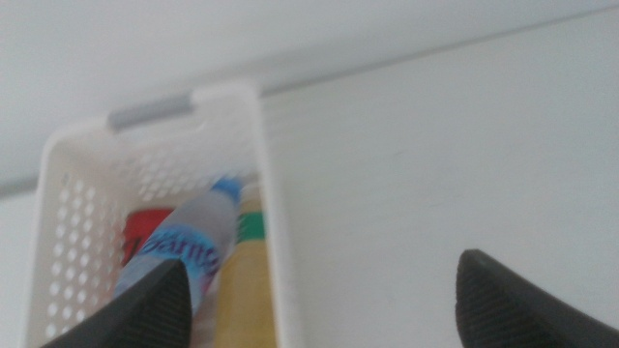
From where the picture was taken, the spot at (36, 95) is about 45.8 cm away.
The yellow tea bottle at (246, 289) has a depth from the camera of 35.7 cm.
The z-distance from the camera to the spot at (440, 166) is 43.9 cm.
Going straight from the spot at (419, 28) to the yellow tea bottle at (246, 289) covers 32.0 cm.
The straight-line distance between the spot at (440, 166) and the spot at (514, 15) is 18.8 cm.
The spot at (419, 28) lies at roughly 46.7 cm from the camera.
